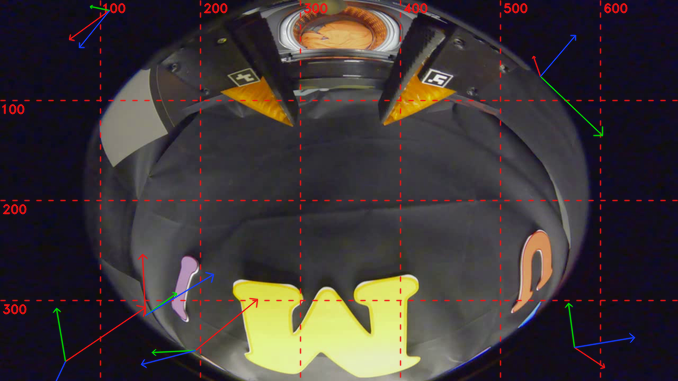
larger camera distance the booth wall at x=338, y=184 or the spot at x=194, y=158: The spot at x=194, y=158.
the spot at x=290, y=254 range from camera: 32.2 cm.
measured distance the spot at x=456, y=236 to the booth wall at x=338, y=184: 33.2 cm.
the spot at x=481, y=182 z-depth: 40.7 cm.
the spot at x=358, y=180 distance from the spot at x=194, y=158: 75.5 cm.
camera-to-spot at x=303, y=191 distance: 45.0 cm.
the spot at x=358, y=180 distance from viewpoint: 45.6 cm.
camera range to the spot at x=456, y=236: 30.6 cm.
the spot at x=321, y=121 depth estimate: 70.0 cm.
